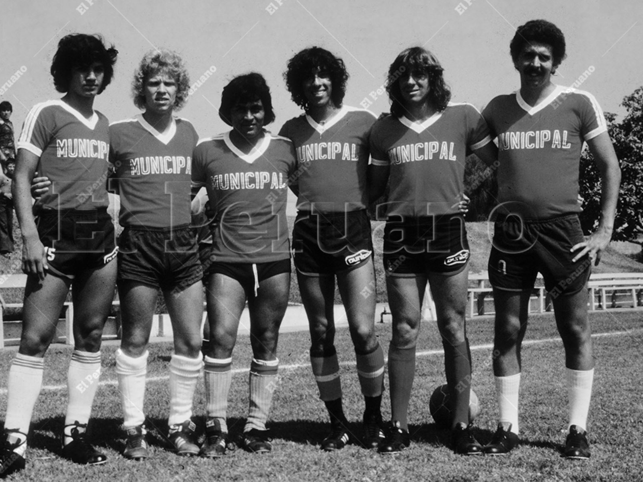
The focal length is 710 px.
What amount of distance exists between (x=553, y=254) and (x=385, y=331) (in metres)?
9.38

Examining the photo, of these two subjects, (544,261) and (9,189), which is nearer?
(544,261)

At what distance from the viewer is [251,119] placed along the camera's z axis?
449 centimetres

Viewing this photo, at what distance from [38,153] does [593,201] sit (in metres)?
33.7

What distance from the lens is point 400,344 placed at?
15.1 ft

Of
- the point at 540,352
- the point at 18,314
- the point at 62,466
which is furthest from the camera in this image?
the point at 18,314

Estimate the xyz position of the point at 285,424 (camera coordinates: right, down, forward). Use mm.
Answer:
(-269, 1361, 5281)

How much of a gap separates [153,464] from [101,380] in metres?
3.58

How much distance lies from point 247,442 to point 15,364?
1.46 metres

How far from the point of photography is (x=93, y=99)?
431 cm

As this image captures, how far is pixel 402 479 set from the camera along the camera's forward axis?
3778 mm

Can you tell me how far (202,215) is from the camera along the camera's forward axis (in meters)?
5.06

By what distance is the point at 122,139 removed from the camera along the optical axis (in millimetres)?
4338

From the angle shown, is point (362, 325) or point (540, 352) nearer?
point (362, 325)

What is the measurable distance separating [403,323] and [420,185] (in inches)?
34.6

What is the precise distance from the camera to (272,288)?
447 centimetres

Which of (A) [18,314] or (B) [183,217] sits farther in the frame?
(A) [18,314]

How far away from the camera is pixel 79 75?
417 centimetres

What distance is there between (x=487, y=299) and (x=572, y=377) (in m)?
16.3

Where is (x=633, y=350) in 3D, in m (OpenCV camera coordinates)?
(4.31, 1.52, 9.95)

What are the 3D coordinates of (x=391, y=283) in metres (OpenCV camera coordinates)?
(0.45, 0.27, 4.55)

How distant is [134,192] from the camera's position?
4.32 meters

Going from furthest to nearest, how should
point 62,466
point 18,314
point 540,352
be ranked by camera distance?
1. point 18,314
2. point 540,352
3. point 62,466
